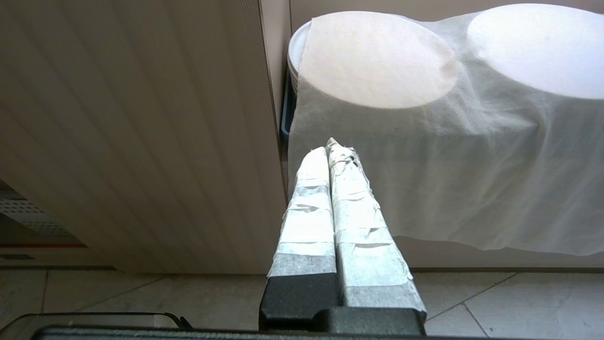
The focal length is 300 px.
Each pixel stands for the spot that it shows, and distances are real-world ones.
Input: What distance is there between the point at column 100, row 83 and the point at column 24, row 159? Roughly is fine. Tell me briefly.
Output: About 196 mm.
Input: distance camera the point at column 24, row 159
Roughly is fine. Tell me briefly.
Output: Depth: 393 mm.
Input: Camera-to-point at column 100, row 83 range? Roughly is fine. Tell me briefly.
Output: 304 mm or so.
Input: Compare the depth of the point at column 500, row 233 and the point at column 470, row 280; which is closer to the camera? Answer in a sentence.
Output: The point at column 500, row 233 is nearer.
